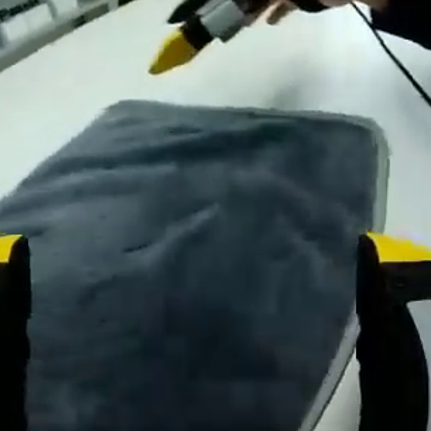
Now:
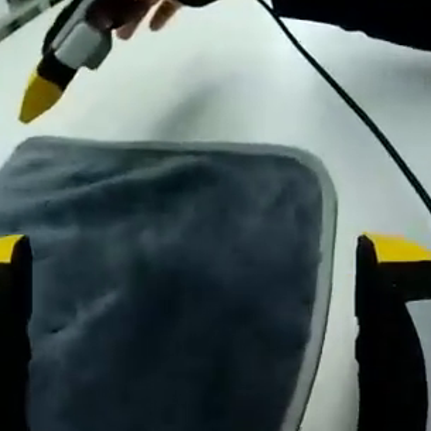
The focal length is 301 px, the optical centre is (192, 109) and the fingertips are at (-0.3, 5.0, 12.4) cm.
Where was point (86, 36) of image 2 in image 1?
[230, 12]
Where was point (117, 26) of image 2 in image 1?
[252, 11]
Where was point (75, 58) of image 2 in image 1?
[216, 28]
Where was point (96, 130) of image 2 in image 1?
[192, 96]
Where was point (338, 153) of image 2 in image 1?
[398, 126]
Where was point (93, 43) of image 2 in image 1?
[235, 18]
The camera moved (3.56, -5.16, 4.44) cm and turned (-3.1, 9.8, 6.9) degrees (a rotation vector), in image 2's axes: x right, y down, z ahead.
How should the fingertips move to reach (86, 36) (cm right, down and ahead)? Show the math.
Match in image 1: (230, 12)
Lens distortion: too large to triangulate
Depth ≈ 19.6 cm
Right of the camera ≈ -7.3 cm
Down from the camera ≈ -5.1 cm
From the fingertips = (right, down, depth) - fingertips = (-7.3, -5.1, 19.6) - (-0.3, 5.0, 12.4) = (-7.0, -10.1, 7.2) cm
Would the fingertips close on that exact spot? no
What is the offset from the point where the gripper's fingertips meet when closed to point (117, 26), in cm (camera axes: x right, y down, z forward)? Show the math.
Match in image 1: (252, 11)
Lens distortion: too large to triangulate
Depth ≈ 21.5 cm
Right of the camera ≈ -5.6 cm
Down from the camera ≈ -6.2 cm
From the fingertips = (right, down, depth) - fingertips = (-5.6, -6.2, 21.5) - (-0.3, 5.0, 12.4) = (-5.3, -11.2, 9.1) cm
Would the fingertips close on that exact spot? no
